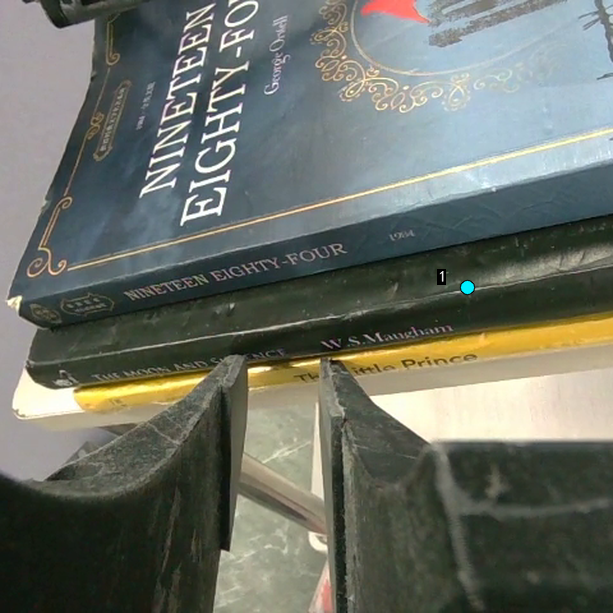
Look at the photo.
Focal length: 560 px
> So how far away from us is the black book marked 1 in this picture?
12.0 centimetres
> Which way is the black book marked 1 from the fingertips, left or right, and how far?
Right 4.1 centimetres
